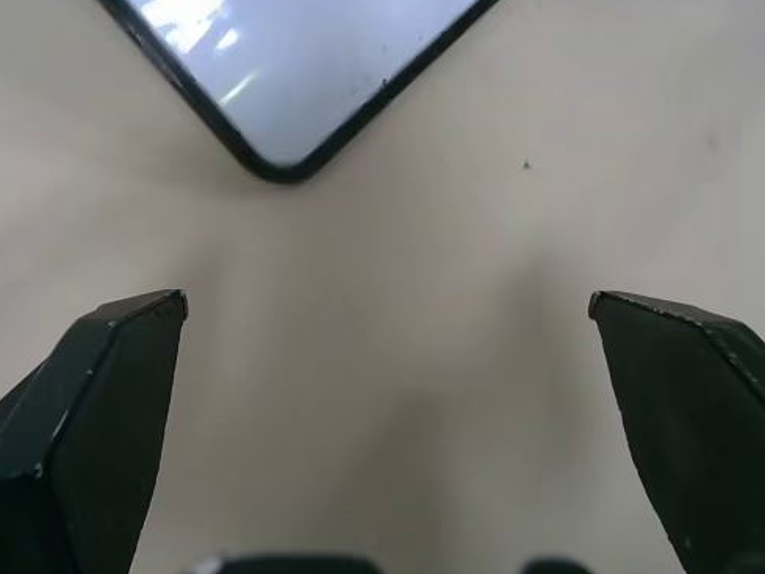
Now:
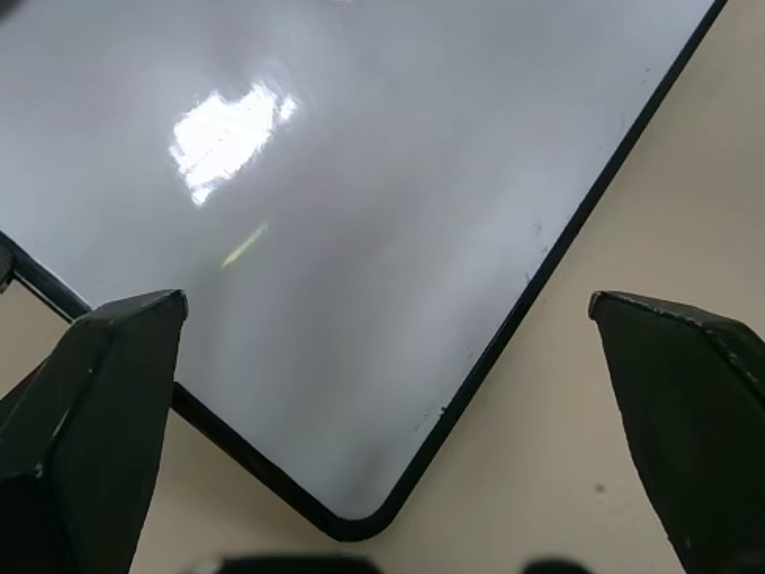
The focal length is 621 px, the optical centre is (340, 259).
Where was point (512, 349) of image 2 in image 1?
[463, 53]
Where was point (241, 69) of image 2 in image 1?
out of view
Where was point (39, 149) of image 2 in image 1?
out of view
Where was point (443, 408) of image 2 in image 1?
[384, 87]
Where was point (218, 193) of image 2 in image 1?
out of view
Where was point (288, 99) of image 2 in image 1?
out of view
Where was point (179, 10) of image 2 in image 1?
out of view
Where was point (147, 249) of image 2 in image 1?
out of view
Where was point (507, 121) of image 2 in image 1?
out of view
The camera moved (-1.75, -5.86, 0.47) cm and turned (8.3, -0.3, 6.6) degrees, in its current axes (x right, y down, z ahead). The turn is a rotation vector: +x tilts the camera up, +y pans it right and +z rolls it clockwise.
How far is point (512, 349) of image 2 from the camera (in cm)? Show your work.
Match in image 1: (463, 53)
Lens distortion: small
With the camera's turn undone = (463, 53) rotated by (-8.3, 0.3, -6.6) degrees = (443, 136)
Disparity in y = 136 - 349 = -213 px
Pixels from centre = 136 - 259 = -123 px
Depth = (focal length * move down - pixels from centre * move ahead) / disparity = (621 * (-5.86) - (-123) * 0.47) / (-213) = (-3639.06 - (-57.81)) / (-213) = -3581.25 / (-213) = 16.8 cm
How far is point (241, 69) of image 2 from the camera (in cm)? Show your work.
Match in image 1: out of view, so can't triangulate
Depth ~ 15.6 cm
